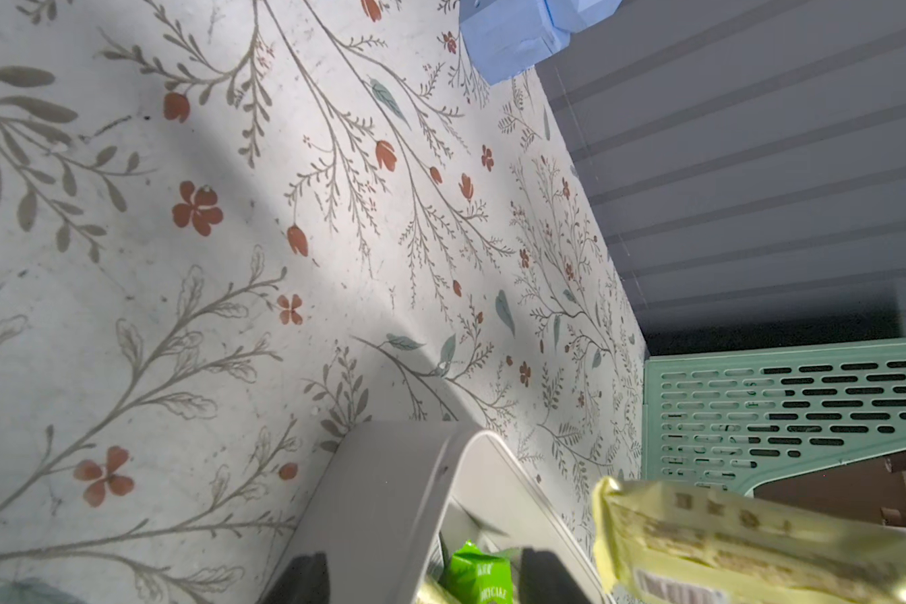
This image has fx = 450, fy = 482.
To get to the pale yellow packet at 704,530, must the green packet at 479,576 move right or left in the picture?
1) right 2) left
1
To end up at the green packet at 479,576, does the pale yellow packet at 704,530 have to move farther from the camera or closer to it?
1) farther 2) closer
1
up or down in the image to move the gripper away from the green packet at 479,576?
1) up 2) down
1
